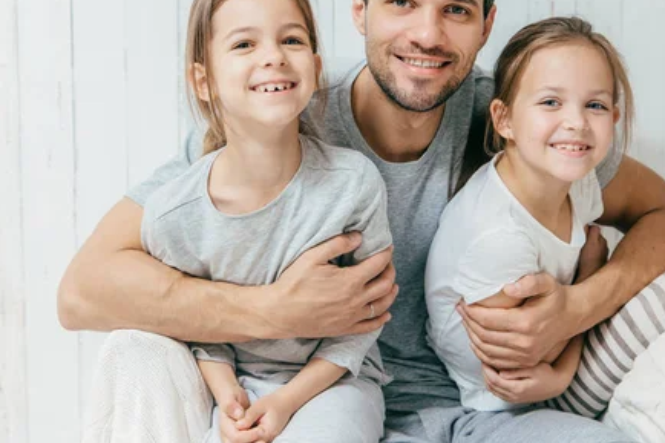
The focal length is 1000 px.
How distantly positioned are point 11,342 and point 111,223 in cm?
73

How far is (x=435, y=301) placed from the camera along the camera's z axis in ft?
5.80

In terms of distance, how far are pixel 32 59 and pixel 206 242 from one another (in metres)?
0.84

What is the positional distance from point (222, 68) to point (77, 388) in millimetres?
1100

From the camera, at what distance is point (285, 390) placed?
63.1 inches

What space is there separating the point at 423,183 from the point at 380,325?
0.30 metres

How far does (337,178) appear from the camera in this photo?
5.31 ft

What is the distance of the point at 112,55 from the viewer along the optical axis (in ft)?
7.20

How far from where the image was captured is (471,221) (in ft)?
5.54

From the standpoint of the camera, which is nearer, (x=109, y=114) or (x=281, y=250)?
(x=281, y=250)

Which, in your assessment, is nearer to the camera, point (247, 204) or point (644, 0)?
point (247, 204)

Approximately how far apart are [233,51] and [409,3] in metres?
0.36

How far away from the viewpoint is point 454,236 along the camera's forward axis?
5.62ft

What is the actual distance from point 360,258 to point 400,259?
0.69 feet

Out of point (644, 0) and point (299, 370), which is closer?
point (299, 370)

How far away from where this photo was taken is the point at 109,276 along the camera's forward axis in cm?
168

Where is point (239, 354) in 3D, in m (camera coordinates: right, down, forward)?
(-0.16, 0.23, 1.72)

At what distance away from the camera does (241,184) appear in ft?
5.30

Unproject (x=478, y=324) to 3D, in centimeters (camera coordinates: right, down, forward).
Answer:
(24, 17, 166)

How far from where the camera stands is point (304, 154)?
165 centimetres

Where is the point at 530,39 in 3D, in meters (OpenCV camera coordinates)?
(0.34, -0.31, 1.70)
